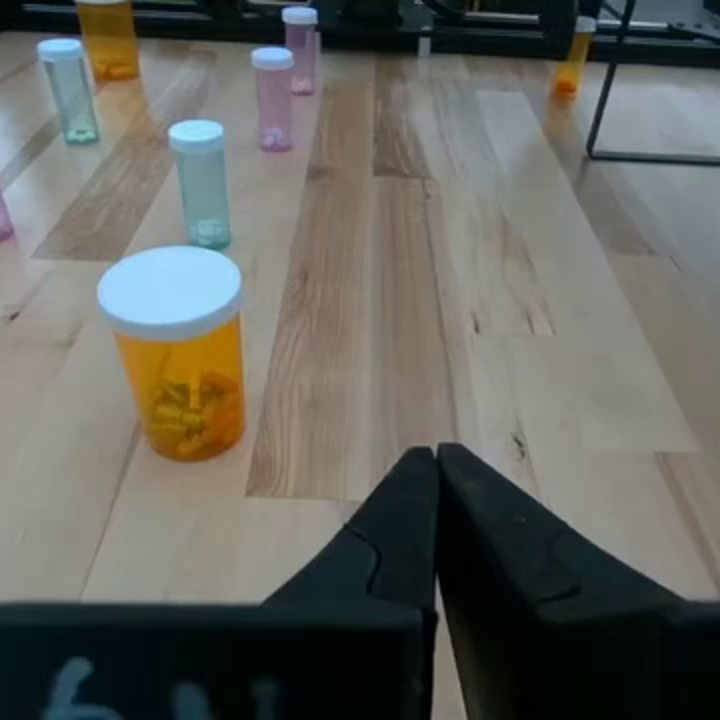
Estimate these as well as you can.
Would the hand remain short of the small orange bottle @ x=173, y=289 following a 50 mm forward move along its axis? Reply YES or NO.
YES.

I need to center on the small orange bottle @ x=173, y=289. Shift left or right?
left

